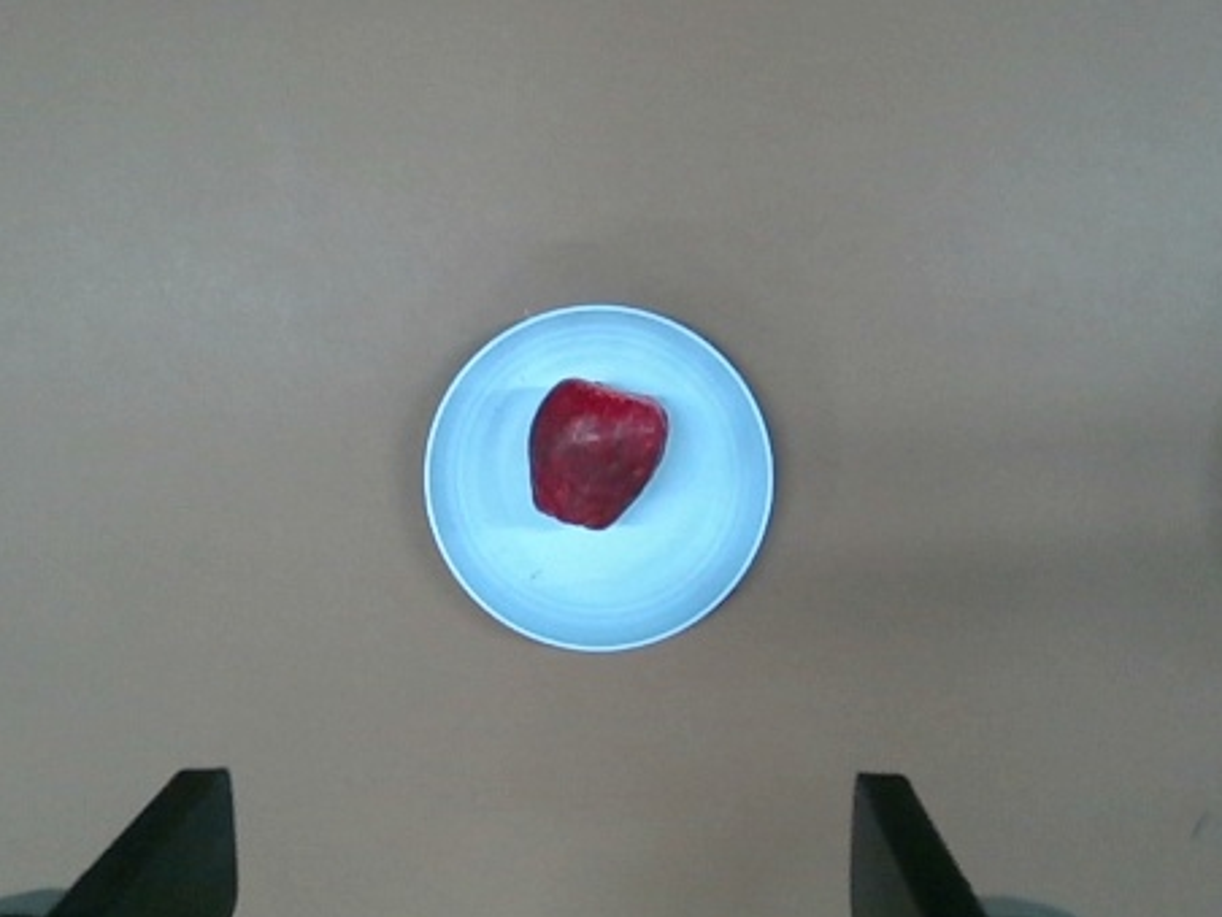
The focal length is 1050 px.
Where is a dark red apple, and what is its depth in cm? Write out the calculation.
Pixel: (596, 439)
Edges: (575, 522), (611, 389)
Apparent size = sqrt((611 - 575)**2 + (522 - 389)**2) = 138 px
Physical size ~ 7.5 cm
Distance = focal length * physical size / apparent size = 1050 * 7.5 / 138 = 57.1 cm
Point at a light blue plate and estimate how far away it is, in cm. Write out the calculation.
Pixel: (620, 588)
Edges: (425, 478), (771, 478)
Apparent size = 771 - 425 = 346 px
Physical size ~ 19.9 cm
Distance = focal length * physical size / apparent size = 1050 * 19.9 / 346 = 60.4 cm
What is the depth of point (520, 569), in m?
0.62
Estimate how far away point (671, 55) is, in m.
0.60
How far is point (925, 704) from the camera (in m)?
0.64
